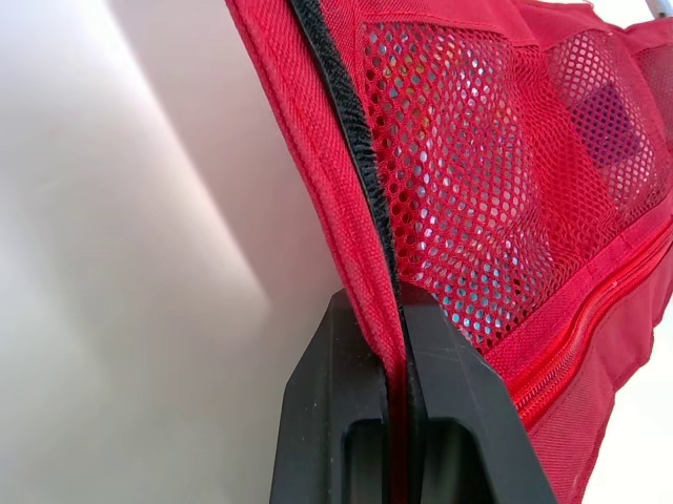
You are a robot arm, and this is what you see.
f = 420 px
closest to lens, the spot at <258, 315> or the spot at <566, 263>:
spot at <258, 315>
the spot at <392, 22> vs the spot at <422, 291> closest:
spot at <422, 291>
the spot at <591, 203>–the spot at <485, 306> distance (cm):
7.9
the spot at <591, 203> z-depth (cm):
15.2
distance from camera to the spot at <398, 474> (cm):
6.6
depth at the spot at <485, 306> (cm):
10.7
